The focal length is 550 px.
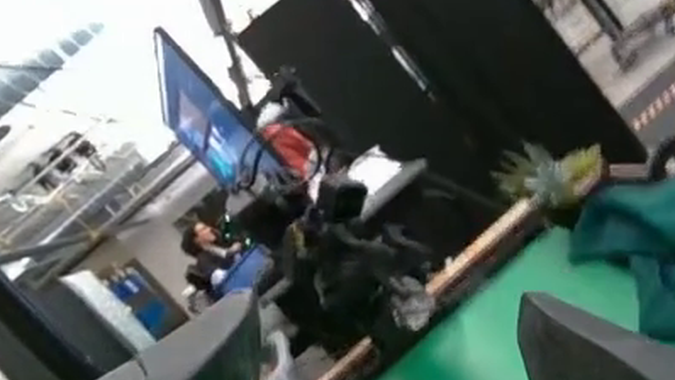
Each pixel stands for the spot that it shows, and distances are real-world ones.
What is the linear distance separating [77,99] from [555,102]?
12.011 feet

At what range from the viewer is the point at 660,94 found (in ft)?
11.557

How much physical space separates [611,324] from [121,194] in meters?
4.982

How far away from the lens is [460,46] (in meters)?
2.504

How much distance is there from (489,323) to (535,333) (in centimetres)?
62.9

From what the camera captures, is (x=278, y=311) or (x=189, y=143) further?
(x=189, y=143)

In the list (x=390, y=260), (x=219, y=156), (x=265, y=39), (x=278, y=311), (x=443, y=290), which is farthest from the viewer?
(x=265, y=39)

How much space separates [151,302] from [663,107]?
4226mm

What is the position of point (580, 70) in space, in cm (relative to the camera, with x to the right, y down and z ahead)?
(110.3, -54.0, 250.5)

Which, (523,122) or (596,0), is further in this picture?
(596,0)

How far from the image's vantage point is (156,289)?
486.4cm

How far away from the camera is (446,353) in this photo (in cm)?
70.1

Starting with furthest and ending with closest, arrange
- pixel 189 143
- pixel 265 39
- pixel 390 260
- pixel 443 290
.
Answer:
pixel 265 39 → pixel 189 143 → pixel 443 290 → pixel 390 260

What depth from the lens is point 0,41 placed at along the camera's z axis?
3.559 meters

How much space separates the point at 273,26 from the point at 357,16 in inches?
14.87

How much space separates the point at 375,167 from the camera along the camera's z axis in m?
1.441

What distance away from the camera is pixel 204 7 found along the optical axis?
3582 mm

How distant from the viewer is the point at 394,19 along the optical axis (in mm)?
2493

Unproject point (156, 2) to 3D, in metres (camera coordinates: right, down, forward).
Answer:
(-1.255, -1.299, 3.888)

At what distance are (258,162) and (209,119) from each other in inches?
8.54

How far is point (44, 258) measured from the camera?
188.01 inches

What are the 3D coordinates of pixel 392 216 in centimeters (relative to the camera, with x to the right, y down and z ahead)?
(12.1, 5.9, 120.8)

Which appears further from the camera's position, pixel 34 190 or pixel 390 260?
pixel 34 190
